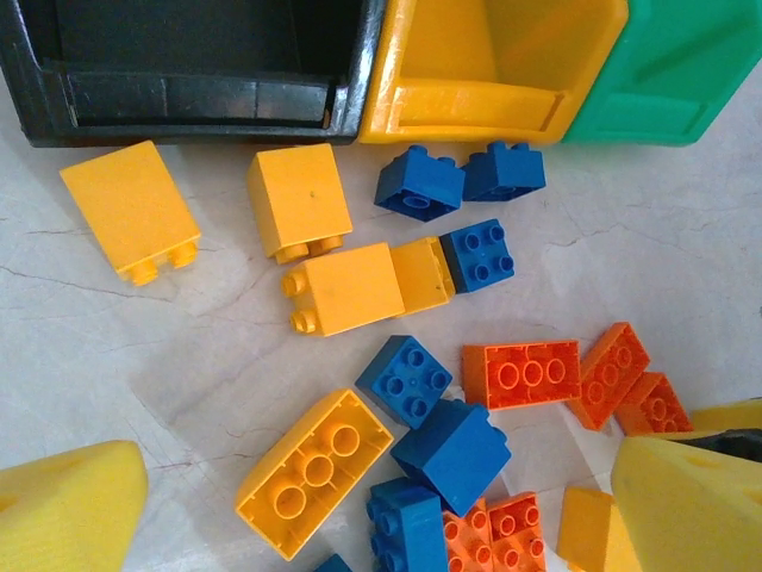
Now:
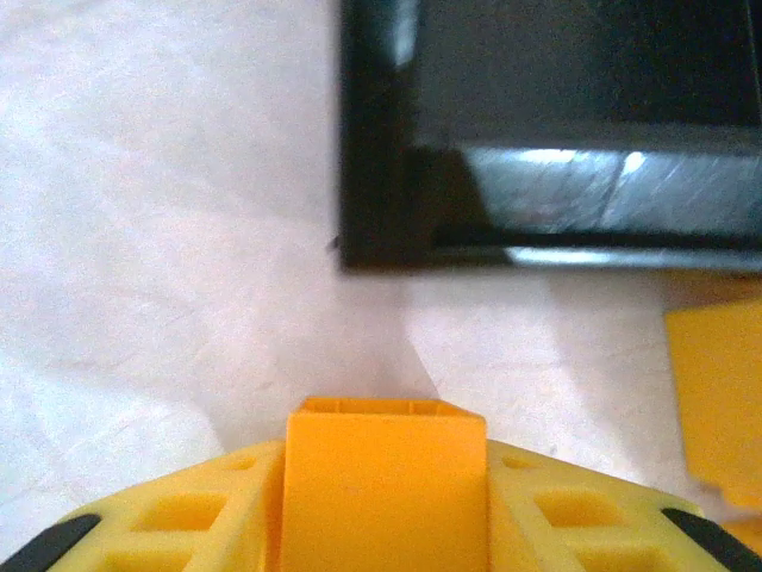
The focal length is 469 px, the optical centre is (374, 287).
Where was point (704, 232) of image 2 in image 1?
[225, 117]
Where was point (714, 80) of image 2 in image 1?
[277, 40]
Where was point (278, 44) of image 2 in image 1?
out of view
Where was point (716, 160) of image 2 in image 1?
[209, 80]
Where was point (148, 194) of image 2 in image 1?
out of view
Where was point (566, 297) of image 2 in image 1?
[198, 166]
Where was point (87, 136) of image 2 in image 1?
out of view
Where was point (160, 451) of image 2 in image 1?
out of view
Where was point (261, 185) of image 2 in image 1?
out of view
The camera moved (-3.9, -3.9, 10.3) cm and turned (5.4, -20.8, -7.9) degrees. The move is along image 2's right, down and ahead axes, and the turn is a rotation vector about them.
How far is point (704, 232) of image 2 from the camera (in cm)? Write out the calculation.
Same point in image 1: (225, 117)
Lens distortion: small
With the camera's turn undone = (225, 117) rotated by (-5.4, 20.8, 7.9) degrees = (421, 165)
Shift in x = 421 − 704 = -283 px
Pixels from centre = 421 − 374 = 47 px
Depth = (focal length × move right − pixels from centre × move ahead) ÷ shift = (469 × (-3.9) − 47 × 10.3) ÷ (-283) = (-1829.1 − 484.1) ÷ (-283) = -2313.2 ÷ (-283) = 8.2 cm
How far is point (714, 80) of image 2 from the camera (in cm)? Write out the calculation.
Same point in image 1: (277, 40)
Lens distortion: small
With the camera's turn undone = (277, 40) rotated by (-5.4, 20.8, 7.9) degrees = (480, 94)
Shift in x = 480 − 714 = -234 px
Pixels from centre = 480 − 374 = 106 px
Depth = (focal length × move right − pixels from centre × move ahead) ÷ shift = (469 × (-3.9) − 106 × 10.3) ÷ (-234) = (-1829.1 − 1091.8) ÷ (-234) = -2920.9 ÷ (-234) = 12.5 cm
